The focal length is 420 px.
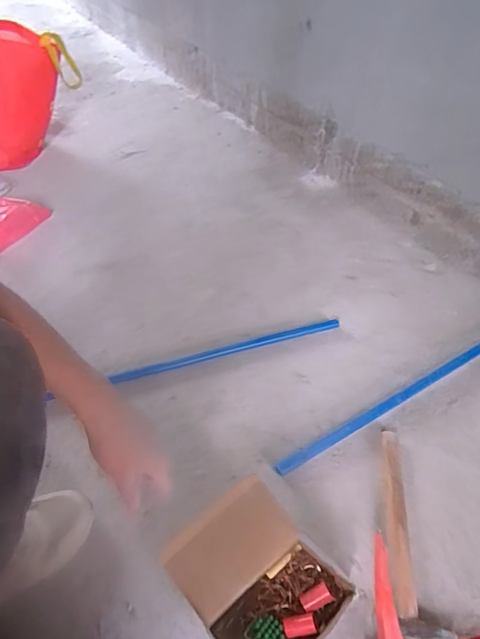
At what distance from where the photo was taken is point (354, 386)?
0.833m

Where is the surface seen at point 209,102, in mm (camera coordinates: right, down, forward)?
(-123, -828, 1677)

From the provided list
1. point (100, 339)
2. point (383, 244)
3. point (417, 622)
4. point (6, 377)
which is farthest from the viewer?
point (383, 244)

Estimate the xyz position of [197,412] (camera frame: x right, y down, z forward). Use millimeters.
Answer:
(-82, 180, 784)

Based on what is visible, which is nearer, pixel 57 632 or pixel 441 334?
pixel 57 632

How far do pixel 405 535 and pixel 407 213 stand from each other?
0.816 m

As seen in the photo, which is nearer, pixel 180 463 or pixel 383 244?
pixel 180 463

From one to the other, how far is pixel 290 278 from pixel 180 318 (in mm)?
290

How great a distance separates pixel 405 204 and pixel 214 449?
0.814m

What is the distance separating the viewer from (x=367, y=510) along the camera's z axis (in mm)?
654

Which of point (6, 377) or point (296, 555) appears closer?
point (6, 377)

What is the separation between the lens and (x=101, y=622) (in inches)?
22.34

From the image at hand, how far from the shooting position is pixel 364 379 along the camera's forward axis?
845 mm

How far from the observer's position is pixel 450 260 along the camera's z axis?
1.059 m

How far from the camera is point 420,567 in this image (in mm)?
611

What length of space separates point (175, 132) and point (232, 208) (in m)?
0.497

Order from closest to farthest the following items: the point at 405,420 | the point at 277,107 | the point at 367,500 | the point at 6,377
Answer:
the point at 6,377 → the point at 367,500 → the point at 405,420 → the point at 277,107

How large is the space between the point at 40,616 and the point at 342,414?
1.954 ft

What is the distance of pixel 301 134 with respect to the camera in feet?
4.452

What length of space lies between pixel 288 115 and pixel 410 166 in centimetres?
46.3

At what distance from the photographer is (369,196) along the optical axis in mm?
1213

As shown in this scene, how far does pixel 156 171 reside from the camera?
1.357 metres

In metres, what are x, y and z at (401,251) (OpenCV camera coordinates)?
(0.401, -0.166, 1.097)
